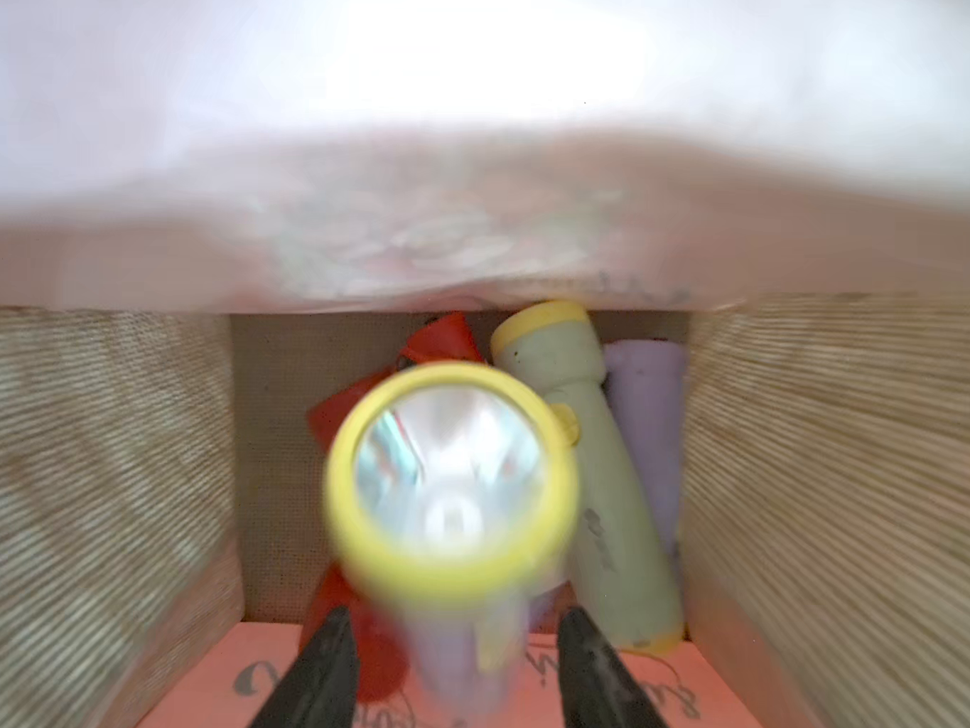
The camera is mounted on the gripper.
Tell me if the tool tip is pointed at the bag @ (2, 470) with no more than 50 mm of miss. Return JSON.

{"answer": false}

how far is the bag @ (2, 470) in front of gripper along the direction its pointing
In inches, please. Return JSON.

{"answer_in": 1.0}

